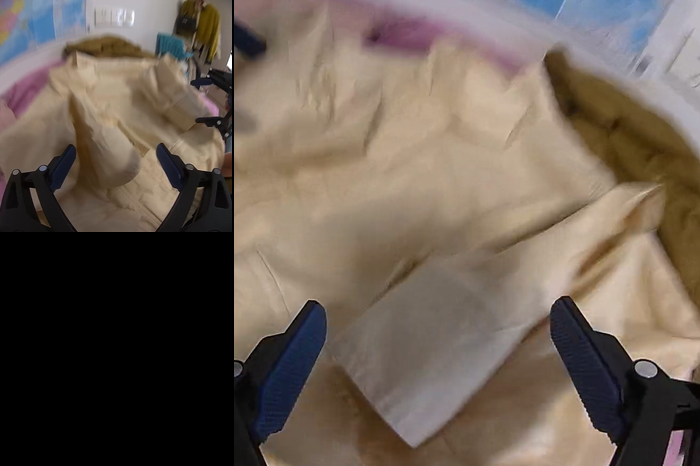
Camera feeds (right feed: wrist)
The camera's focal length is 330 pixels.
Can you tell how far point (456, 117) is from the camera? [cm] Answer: 33.5 cm
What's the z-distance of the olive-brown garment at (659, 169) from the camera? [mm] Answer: 356 mm
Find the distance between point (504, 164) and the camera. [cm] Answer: 31.9 cm
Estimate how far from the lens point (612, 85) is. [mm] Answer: 379 mm
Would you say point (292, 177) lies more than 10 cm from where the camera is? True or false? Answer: True
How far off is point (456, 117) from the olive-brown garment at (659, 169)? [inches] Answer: 10.1 in
